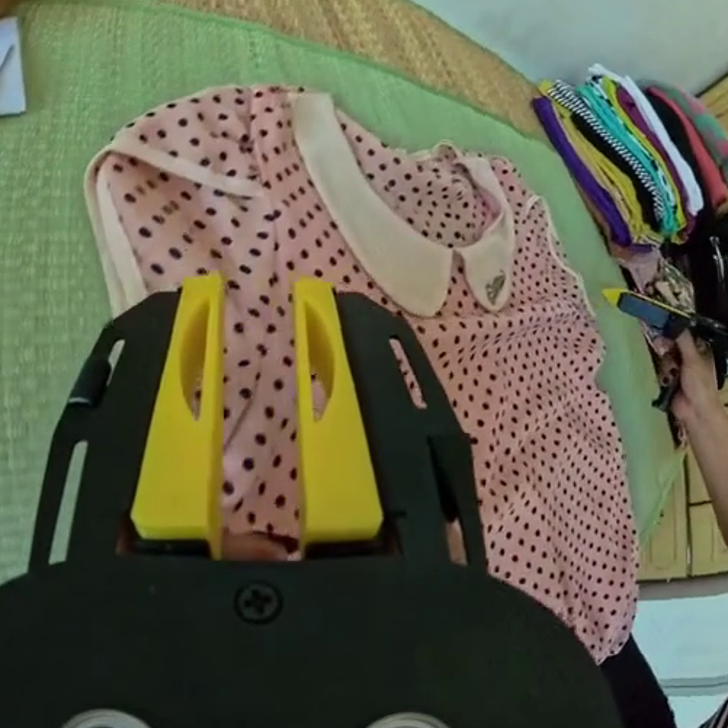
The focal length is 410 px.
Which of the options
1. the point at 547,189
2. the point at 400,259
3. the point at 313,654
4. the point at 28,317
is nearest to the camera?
the point at 313,654

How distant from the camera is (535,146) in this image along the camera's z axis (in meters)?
0.913

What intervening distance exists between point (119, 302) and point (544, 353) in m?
0.560

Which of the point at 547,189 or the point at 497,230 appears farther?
the point at 547,189

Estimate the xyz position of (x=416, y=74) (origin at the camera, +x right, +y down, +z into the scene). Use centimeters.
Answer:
(12.2, -50.3, 62.2)

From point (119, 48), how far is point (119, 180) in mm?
194

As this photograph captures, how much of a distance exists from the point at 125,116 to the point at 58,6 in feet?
0.628

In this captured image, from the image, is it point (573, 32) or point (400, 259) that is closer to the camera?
point (400, 259)

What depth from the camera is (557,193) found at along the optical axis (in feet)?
2.912

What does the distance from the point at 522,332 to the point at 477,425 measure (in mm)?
190

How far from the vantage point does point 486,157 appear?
0.621 metres

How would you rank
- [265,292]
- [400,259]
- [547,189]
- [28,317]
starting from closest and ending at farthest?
[28,317], [265,292], [400,259], [547,189]

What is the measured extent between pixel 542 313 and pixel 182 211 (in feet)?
1.791

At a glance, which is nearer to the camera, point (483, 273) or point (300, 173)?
point (300, 173)

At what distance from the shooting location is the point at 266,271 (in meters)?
0.312

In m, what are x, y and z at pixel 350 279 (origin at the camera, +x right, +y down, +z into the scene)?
(-0.011, -0.077, 0.372)

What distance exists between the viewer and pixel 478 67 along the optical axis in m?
0.861

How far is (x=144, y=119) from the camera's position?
0.256m

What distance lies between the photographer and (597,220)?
1.028 meters

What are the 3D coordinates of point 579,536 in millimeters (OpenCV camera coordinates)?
(319, 252, 543)

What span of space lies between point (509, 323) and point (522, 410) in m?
0.115

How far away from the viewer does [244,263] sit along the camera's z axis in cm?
30.0

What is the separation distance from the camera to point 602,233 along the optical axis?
1046 mm
